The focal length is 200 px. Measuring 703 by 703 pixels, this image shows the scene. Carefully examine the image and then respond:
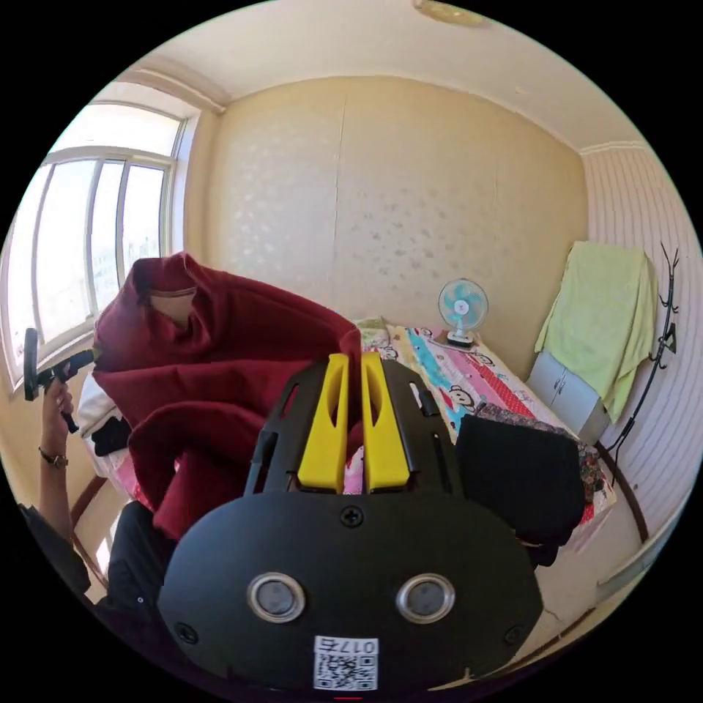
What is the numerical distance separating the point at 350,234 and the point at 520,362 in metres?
3.079

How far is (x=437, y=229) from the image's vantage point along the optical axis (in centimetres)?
201.3

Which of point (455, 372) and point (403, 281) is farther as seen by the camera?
point (403, 281)

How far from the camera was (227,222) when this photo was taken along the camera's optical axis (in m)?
2.181

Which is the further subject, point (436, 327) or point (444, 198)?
point (436, 327)

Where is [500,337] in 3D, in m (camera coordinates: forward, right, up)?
(2.440, 2.110, 0.291)

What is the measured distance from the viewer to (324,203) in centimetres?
203.7

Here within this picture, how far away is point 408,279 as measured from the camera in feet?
7.733

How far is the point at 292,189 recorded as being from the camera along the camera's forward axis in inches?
77.19

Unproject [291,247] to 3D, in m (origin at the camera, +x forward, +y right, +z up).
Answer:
(2.333, -0.762, 1.395)

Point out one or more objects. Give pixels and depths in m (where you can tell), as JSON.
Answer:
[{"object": "black coat rack", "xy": [658, 354]}, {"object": "small blue fan", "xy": [463, 308], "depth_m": 2.018}]

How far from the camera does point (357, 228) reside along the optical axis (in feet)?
7.053

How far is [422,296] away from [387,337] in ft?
2.669

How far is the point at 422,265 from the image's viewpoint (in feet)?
7.382

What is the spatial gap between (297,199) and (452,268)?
82.07 inches

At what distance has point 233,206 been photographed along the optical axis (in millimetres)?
2069

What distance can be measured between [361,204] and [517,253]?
2.070 meters
